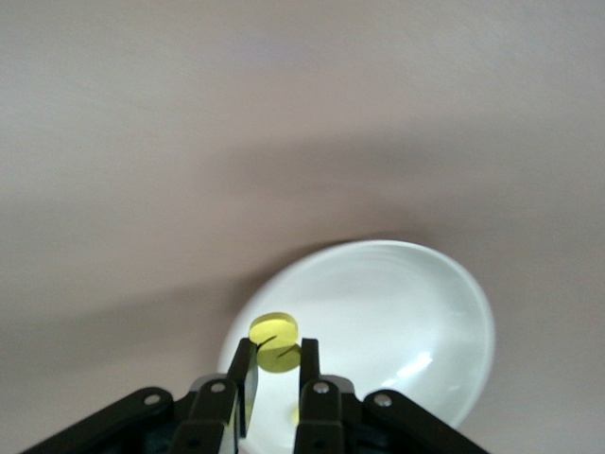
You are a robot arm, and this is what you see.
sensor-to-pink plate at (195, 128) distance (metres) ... Can't see any pink plate.
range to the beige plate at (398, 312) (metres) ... 0.272
